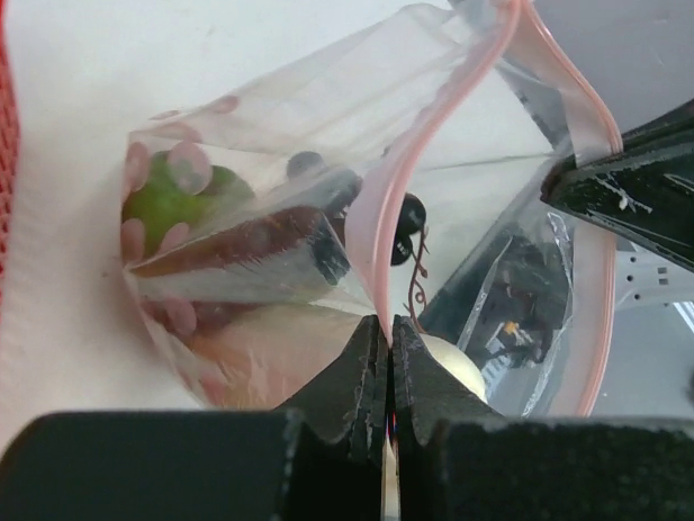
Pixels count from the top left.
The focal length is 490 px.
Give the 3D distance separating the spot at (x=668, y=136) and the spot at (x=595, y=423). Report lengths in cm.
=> 16.6
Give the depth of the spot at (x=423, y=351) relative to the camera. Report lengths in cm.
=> 10.7
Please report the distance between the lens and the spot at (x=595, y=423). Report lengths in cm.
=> 3.1
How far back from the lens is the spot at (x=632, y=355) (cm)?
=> 66.7
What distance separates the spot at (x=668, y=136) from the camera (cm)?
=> 15.7
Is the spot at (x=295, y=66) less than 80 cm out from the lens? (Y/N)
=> Y
